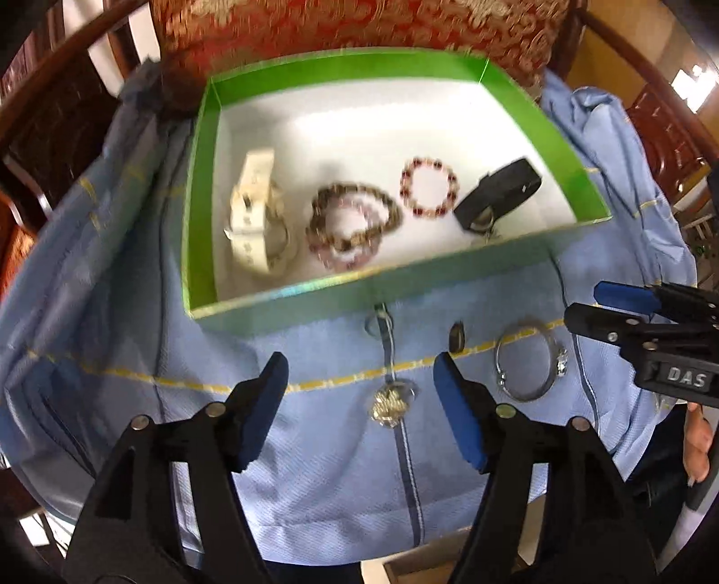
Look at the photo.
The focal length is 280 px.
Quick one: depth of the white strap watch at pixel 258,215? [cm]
13.1 centimeters
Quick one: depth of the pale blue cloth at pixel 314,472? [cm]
14.8 centimeters
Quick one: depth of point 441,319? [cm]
18.6 centimeters
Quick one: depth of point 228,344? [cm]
16.6 centimeters
